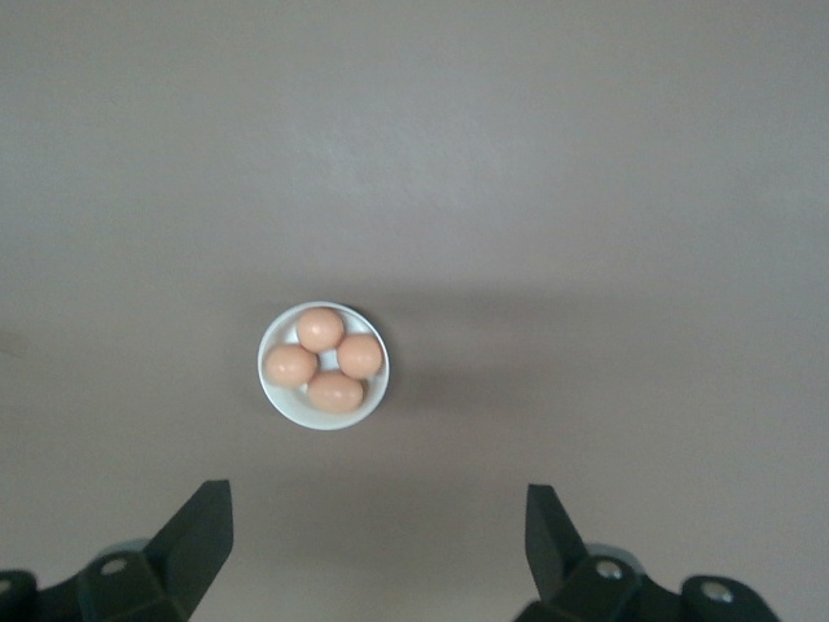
**How far should I advance the hand so its fingertips are level with the topmost egg? Report lengths in cm. No need to be exact. Just the number.**
28

**How far laterally do the gripper fingers have to travel to be aligned with the topmost egg? Report lengths in cm. No need to be exact.**
left by 7

